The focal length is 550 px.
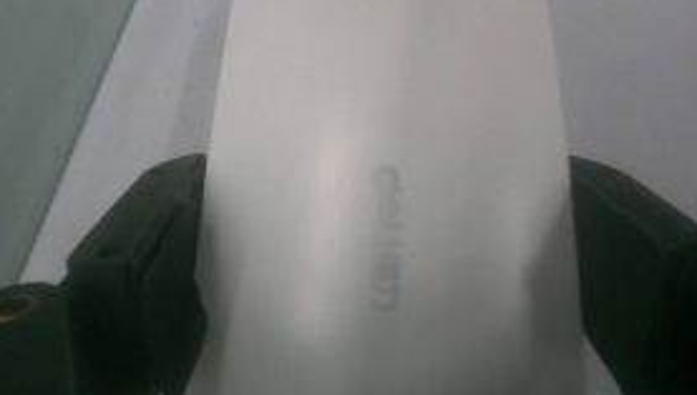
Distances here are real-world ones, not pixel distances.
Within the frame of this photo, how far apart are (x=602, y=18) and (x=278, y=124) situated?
0.311 ft

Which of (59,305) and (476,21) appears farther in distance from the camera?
(476,21)

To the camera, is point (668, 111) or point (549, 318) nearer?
point (549, 318)

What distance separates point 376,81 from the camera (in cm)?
8.2

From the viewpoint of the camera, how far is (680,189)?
124 millimetres

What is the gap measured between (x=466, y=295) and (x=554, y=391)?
0.73 inches

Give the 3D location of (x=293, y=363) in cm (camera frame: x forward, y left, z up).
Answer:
(7.7, 0.8, -2.3)

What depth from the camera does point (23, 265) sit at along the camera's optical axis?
120 mm

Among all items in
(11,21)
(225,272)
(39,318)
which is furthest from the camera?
(11,21)

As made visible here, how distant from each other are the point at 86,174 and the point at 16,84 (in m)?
0.025

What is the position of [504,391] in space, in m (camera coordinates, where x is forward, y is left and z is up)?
(0.077, -0.021, -0.026)

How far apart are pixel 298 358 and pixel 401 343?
0.57 inches

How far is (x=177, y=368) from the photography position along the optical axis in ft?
0.242

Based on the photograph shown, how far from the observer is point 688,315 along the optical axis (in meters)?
0.068

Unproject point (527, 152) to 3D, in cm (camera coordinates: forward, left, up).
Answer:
(8.1, -2.6, 0.7)

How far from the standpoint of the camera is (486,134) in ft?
0.266

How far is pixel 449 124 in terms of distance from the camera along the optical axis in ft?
0.266

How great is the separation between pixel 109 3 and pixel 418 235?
10.2 centimetres

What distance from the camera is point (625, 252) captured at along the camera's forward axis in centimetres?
7.5

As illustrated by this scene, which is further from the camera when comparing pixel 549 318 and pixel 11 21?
pixel 11 21

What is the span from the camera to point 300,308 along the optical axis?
78 mm

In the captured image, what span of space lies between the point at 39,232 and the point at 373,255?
0.282 ft

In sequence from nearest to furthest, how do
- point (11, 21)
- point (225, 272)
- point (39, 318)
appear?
point (39, 318)
point (225, 272)
point (11, 21)
